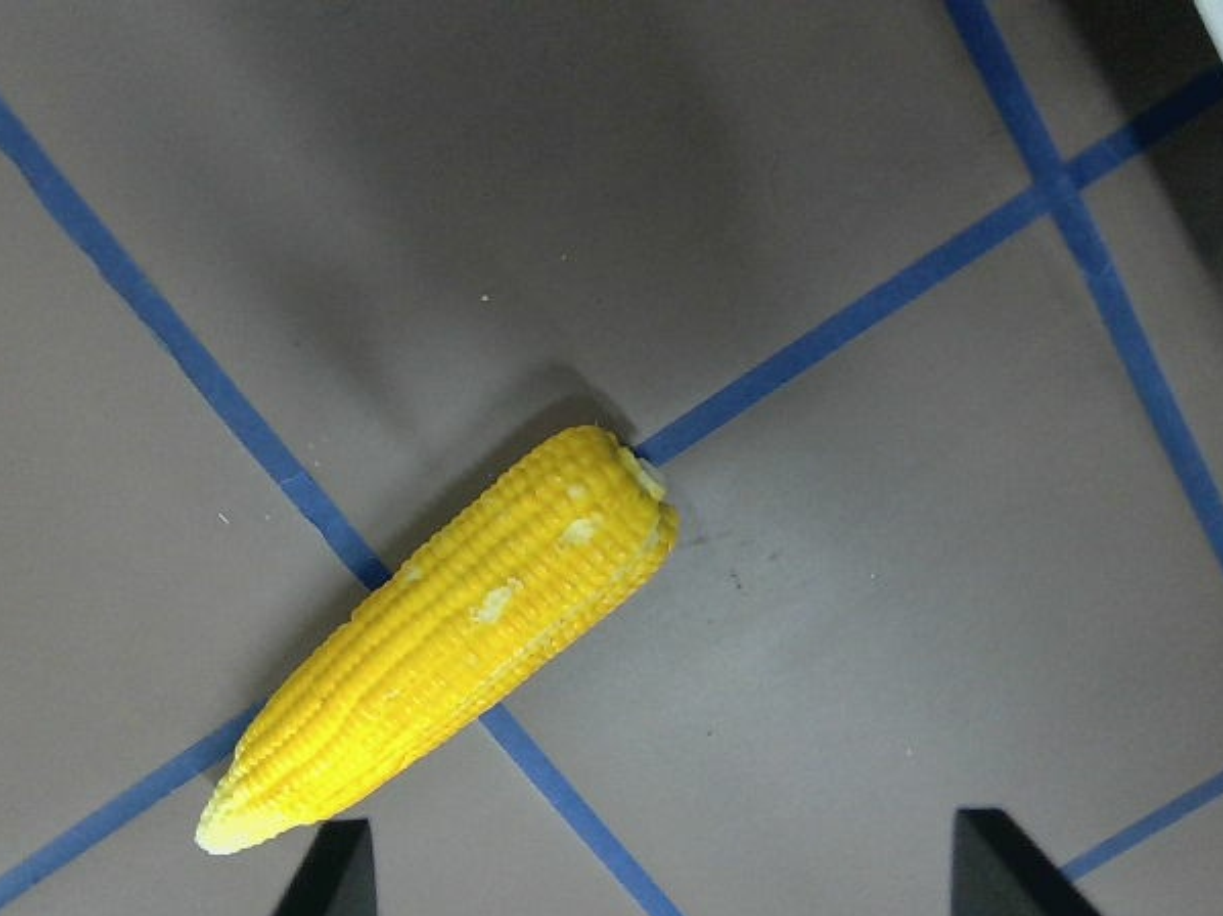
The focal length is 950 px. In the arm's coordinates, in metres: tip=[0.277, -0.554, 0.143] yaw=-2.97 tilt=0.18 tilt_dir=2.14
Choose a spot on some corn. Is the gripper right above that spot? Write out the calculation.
Corn: at (569, 532)
Where the gripper would land: (601, 596)
Gap right in the picture ≈ -0.008 m
Gap up in the picture ≈ 0.019 m
Picture right, in the arm's axes = (cos(yaw), sin(yaw)) = (cos(-2.97), sin(-2.97)) = (-0.985, -0.171)
Picture up, in the arm's axes = (-sin(yaw), cos(yaw)) = (0.171, -0.985)
Move = gap right * picture right + gap up * picture up = -0.008 * (-0.985, -0.171) + 0.019 * (0.171, -0.985) = (0.011, -0.017) m
New position = tip + move = (0.277, -0.554) + (0.011, -0.017) = (0.288, -0.571) m
Length of the move = sqrt(0.011^2 + (-0.017)^2) = 0.02025 m
Lined up (within 0.02 m)? 0.02025 >= 0.02, so no
